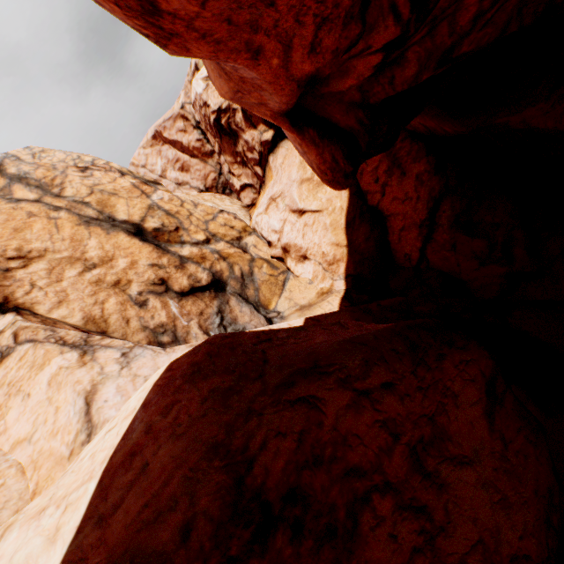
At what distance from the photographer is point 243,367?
5.95 feet

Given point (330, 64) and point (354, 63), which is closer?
point (330, 64)

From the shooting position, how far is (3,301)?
422 inches

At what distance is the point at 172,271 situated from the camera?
50.2 ft

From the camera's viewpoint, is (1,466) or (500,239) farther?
(500,239)

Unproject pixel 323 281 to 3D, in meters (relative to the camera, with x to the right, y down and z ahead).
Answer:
(2.53, -0.03, 17.06)

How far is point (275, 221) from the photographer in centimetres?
1856

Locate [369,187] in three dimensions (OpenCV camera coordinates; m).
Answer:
(4.91, -5.30, 15.79)

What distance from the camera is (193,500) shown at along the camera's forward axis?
1.30m

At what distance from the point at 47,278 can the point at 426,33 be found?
15.1 meters

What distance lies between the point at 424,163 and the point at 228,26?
12.8 m

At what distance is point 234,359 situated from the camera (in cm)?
193

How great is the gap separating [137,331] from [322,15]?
42.2 feet

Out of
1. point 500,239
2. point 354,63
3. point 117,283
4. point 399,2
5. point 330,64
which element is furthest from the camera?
point 117,283

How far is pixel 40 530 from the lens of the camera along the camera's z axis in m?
1.58

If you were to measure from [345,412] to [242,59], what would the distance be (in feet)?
13.7

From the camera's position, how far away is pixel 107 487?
63.7 inches

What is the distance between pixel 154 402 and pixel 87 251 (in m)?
14.8

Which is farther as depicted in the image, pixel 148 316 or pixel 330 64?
pixel 148 316

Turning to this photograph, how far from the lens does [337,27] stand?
3.44 metres

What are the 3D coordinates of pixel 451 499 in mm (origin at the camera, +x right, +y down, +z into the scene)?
(1126, 1441, 1871)

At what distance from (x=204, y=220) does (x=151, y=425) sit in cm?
1776

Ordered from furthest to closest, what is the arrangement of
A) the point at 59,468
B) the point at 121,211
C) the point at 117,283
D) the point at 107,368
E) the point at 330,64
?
1. the point at 121,211
2. the point at 117,283
3. the point at 107,368
4. the point at 59,468
5. the point at 330,64
